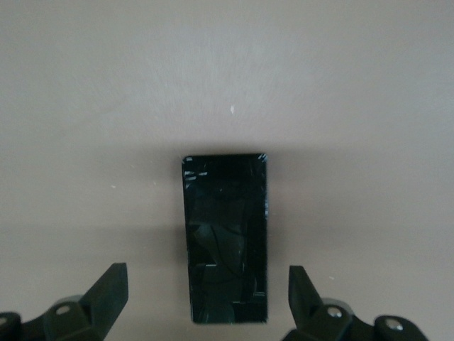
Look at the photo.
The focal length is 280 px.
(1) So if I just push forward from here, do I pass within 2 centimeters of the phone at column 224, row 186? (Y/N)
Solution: N
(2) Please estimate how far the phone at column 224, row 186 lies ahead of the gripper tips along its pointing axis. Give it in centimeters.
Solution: 6.3
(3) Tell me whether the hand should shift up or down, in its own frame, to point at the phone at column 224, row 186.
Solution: up
